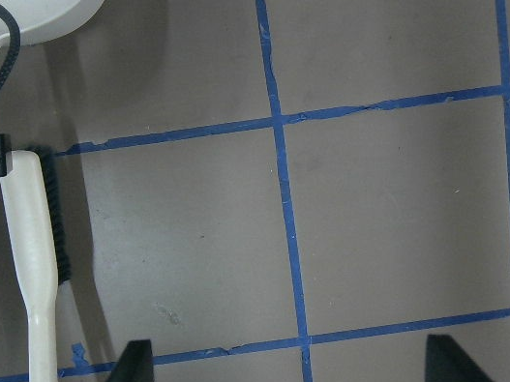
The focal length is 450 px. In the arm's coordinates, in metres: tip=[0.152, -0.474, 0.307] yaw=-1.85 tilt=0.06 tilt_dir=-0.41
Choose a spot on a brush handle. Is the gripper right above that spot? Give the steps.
Brush handle: pixel (25, 204)
Where the gripper would land: (263, 224)
Error right in the image: about -0.220 m
Error up in the image: about 0.032 m
Image right, in the arm's axes = (cos(yaw), sin(yaw)) = (cos(-1.85), sin(-1.85)) = (-0.276, -0.961)
Image up, in the arm's axes = (-sin(yaw), cos(yaw)) = (0.961, -0.276)
Move = error right * image right + error up * image up = -0.220 * (-0.276, -0.961) + 0.032 * (0.961, -0.276) = (0.091, 0.203) m
Target = tip + move = (0.152, -0.474) + (0.091, 0.203) = (0.243, -0.271) m
Length of the move = sqrt(0.091^2 + 0.203^2) = 0.222 m
Lined up (within 0.02 m)? 0.222 >= 0.02, so no
